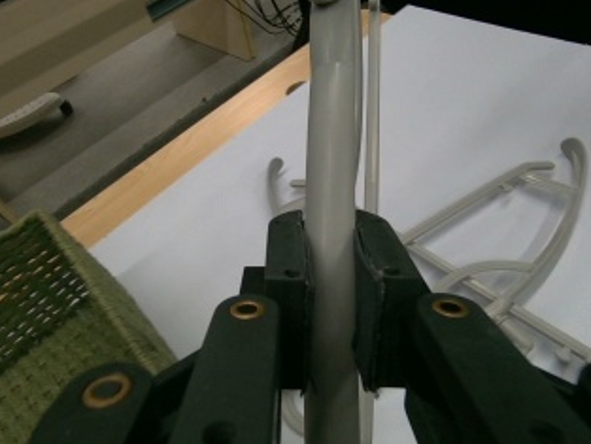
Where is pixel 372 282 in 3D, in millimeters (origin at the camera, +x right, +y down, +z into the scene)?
(15, 12, 82)

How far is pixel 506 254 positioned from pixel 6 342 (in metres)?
0.456

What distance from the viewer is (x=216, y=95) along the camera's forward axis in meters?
1.675

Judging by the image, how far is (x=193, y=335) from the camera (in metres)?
0.367

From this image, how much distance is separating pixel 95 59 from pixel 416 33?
1160 mm

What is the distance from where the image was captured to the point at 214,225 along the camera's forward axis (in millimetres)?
443

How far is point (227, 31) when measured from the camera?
5.839 feet

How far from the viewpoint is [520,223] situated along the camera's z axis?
390 mm

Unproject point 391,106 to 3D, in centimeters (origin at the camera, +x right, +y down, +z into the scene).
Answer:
(12.2, -14.7, 52.3)

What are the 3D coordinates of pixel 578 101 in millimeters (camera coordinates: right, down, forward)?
(326, -139, 477)

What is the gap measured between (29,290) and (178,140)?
292 millimetres

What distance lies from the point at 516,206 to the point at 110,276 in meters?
0.392

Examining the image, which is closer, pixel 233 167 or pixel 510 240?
pixel 510 240

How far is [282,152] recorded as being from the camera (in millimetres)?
500

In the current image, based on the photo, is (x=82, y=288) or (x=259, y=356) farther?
(x=82, y=288)

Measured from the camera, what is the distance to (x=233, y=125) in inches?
22.68

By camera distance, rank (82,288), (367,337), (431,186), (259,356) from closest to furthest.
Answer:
(259,356), (367,337), (82,288), (431,186)

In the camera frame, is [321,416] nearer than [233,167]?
Yes

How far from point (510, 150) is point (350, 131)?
413 millimetres

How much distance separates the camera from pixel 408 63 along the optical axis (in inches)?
22.68

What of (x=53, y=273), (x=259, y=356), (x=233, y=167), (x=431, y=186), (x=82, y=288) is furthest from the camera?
(x=233, y=167)

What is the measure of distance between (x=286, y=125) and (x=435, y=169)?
7.70 inches

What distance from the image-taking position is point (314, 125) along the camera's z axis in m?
0.105
